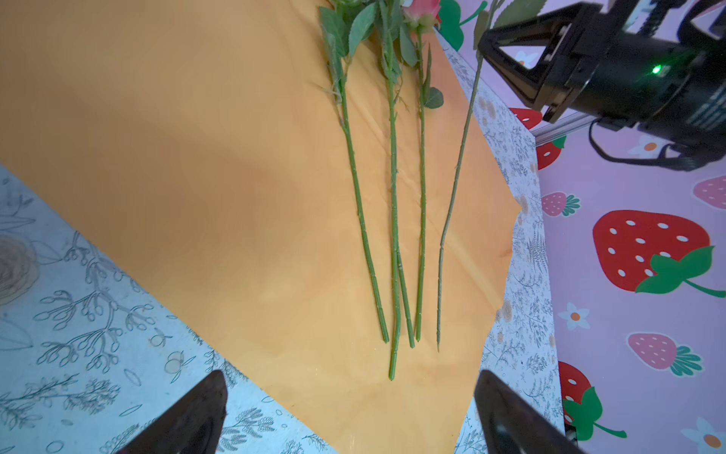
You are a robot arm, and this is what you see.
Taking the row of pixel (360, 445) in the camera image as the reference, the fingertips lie above it.
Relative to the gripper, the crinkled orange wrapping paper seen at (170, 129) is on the left.
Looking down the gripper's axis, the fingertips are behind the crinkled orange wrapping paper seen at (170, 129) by 150 mm.
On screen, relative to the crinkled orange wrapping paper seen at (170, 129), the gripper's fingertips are lower.
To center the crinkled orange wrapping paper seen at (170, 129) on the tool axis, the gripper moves 138 mm left and 70 mm up.
